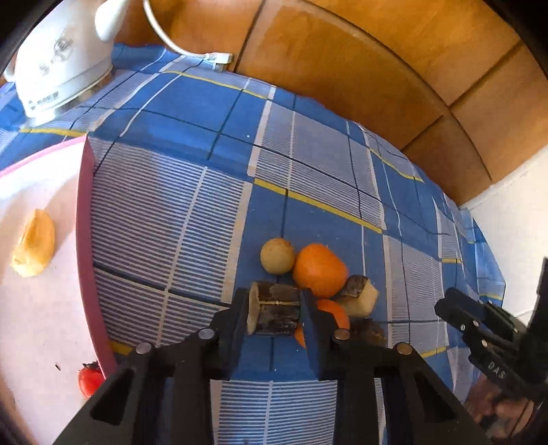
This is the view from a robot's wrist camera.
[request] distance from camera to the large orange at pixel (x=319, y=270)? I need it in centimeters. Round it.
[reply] The large orange at pixel (x=319, y=270) sits about 14 cm away.
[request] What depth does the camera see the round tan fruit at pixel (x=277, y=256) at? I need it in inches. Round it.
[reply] Depth: 6 in.
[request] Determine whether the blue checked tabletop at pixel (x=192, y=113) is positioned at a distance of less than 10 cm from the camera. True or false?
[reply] False.
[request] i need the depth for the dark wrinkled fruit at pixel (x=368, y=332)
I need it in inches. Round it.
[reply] That's 6 in.
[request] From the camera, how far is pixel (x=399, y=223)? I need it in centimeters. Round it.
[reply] 26 cm, roughly.
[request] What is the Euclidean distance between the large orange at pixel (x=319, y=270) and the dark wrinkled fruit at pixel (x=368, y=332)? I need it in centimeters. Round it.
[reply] Straight line: 7 cm.
